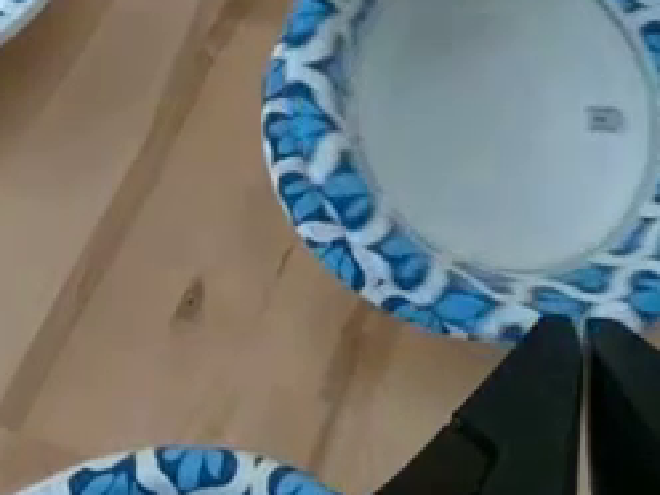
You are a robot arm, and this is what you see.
range to point x=323, y=51 (centimeters):
31.9
measured depth of point x=592, y=126 (centimeters):
35.0
distance from camera to point x=22, y=451 (centimeters):
34.5
range to point x=123, y=424 (centimeters):
34.8
nearest pick (point x=238, y=331, point x=310, y=187):
point x=310, y=187
